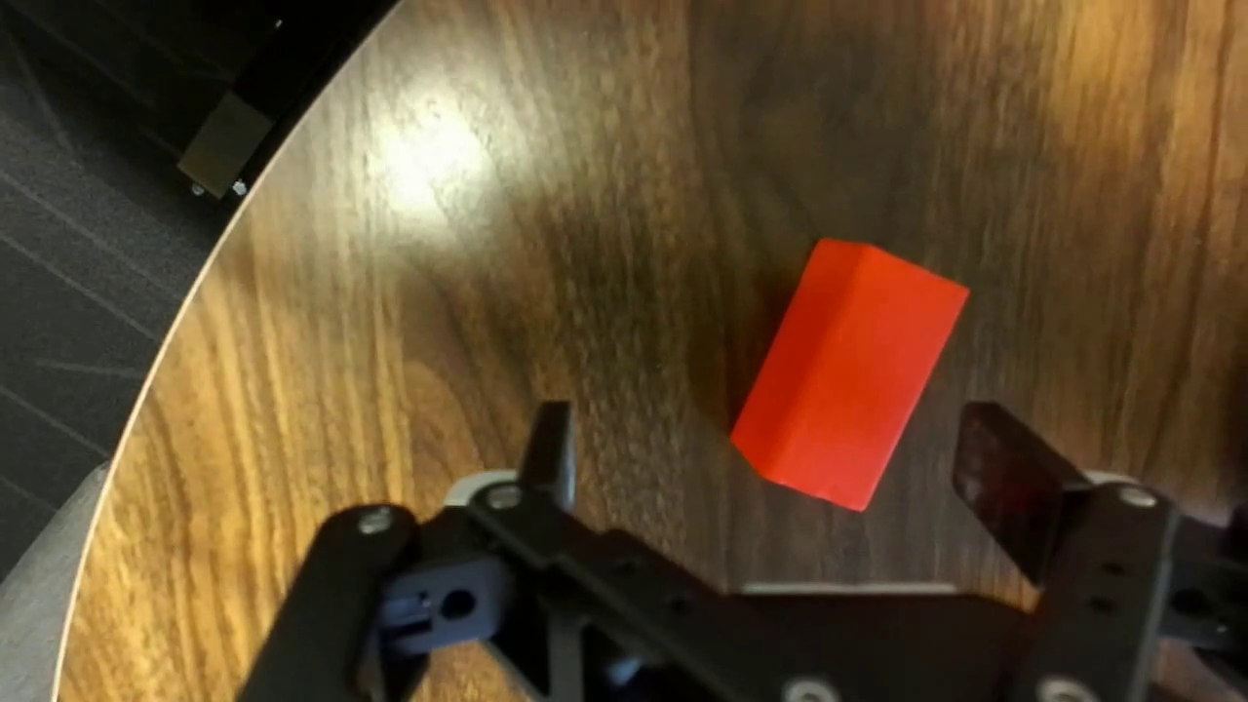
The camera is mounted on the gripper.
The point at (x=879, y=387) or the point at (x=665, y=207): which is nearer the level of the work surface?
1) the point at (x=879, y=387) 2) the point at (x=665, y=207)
2
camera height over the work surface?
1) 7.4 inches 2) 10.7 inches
1
